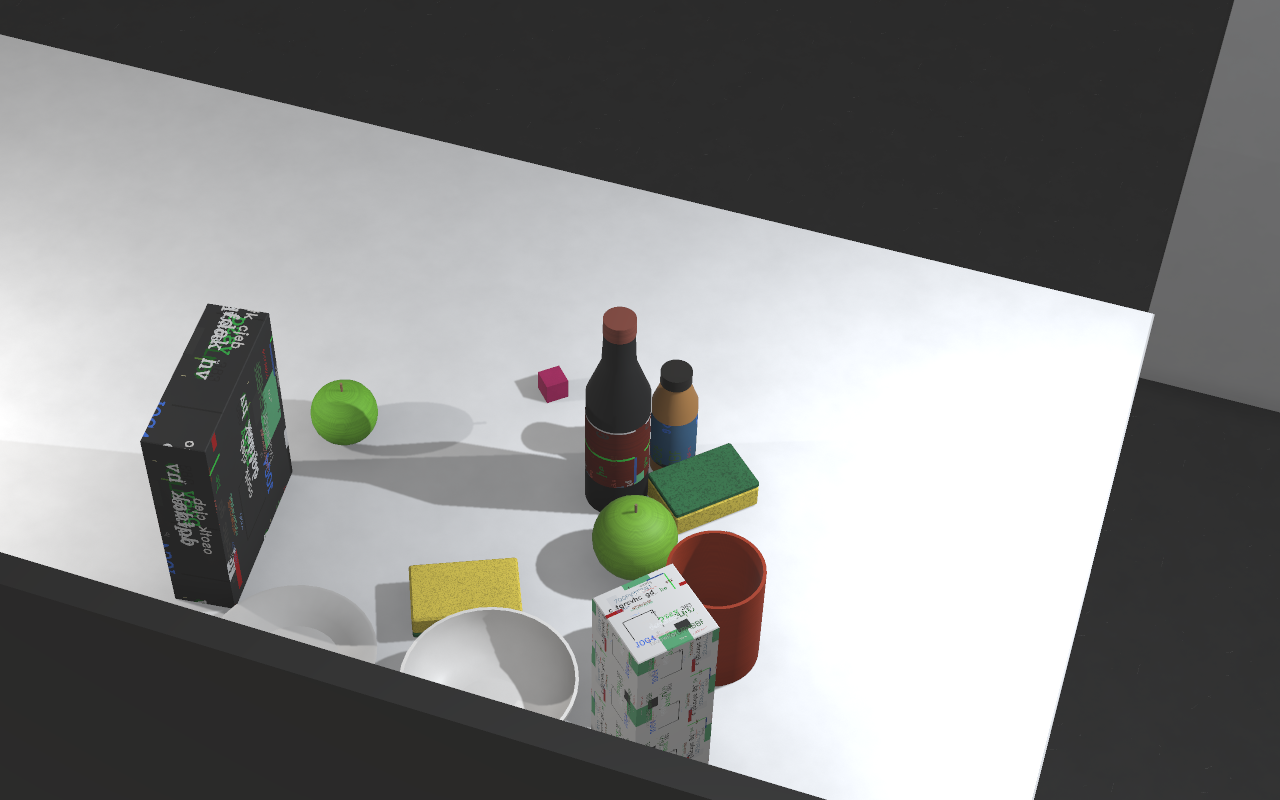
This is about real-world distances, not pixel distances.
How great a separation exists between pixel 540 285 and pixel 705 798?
3.828 feet

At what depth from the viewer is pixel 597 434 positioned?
75.32 inches

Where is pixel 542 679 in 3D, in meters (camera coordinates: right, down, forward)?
(-0.085, 0.244, 1.843)

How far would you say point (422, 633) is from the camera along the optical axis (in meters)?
1.831

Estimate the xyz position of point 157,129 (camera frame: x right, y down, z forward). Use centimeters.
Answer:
(-54.0, -30.2, 235.8)

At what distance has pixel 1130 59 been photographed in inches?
158.62

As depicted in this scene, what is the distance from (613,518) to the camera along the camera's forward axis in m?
1.896

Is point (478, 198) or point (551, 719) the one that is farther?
point (478, 198)

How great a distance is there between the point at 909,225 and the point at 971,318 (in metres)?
1.532

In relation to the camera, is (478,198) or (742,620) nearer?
(742,620)

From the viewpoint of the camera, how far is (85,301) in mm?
2168

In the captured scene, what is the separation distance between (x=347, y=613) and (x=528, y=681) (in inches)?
6.91

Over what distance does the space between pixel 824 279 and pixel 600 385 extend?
0.422 metres

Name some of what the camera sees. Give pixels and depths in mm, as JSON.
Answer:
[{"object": "box", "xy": [654, 665], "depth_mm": 1625}, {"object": "sponge", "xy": [704, 487], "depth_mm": 1972}]

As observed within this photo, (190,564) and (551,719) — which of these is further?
(190,564)

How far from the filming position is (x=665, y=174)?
12.366 feet

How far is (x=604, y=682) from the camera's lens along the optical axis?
1704 millimetres

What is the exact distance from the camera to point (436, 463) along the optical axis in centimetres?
202.7
